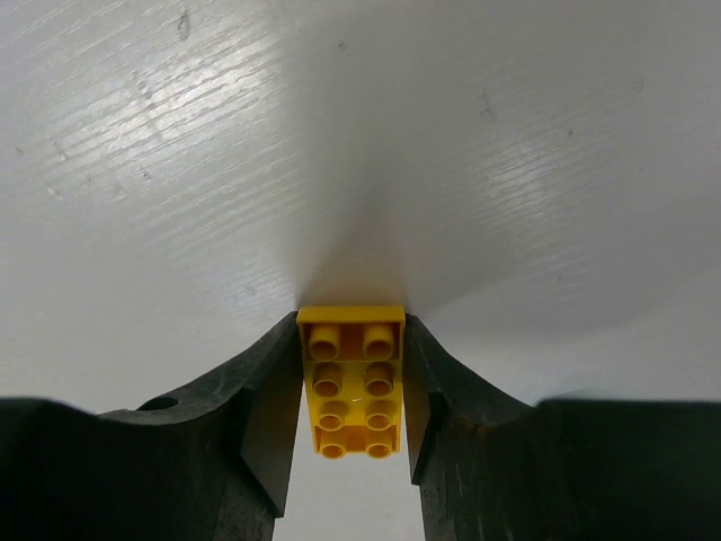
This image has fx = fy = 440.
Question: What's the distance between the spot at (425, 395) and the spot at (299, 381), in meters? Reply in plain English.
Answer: Between the spot at (425, 395) and the spot at (299, 381), the distance is 0.056 m.

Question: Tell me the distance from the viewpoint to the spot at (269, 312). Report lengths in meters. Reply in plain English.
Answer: The spot at (269, 312) lies at roughly 0.150 m from the camera.

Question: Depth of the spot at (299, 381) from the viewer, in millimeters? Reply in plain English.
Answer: The spot at (299, 381) is at a depth of 131 mm.

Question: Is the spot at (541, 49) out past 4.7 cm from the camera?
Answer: Yes

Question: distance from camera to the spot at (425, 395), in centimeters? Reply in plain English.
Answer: From the viewpoint of this photo, the spot at (425, 395) is 8.5 cm away.

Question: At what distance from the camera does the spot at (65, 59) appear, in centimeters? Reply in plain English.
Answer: The spot at (65, 59) is at a depth of 10.6 cm.

